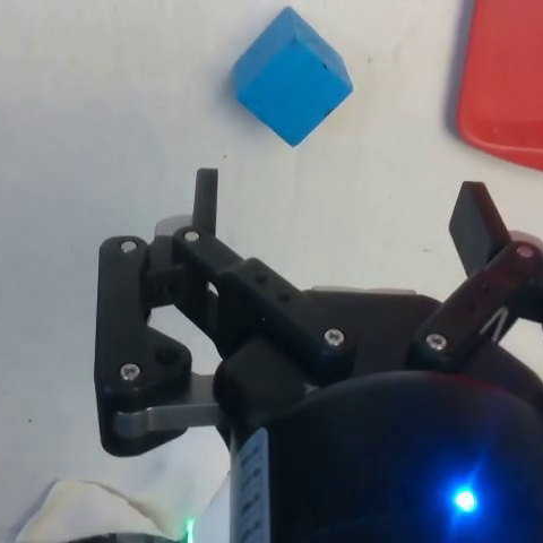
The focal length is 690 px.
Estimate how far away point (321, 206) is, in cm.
51.0
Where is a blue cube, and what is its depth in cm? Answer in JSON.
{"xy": [292, 76], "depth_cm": 39.8}
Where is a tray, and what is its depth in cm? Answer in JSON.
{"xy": [537, 84], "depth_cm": 44.7}
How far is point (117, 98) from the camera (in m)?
0.46
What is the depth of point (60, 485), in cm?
70.8
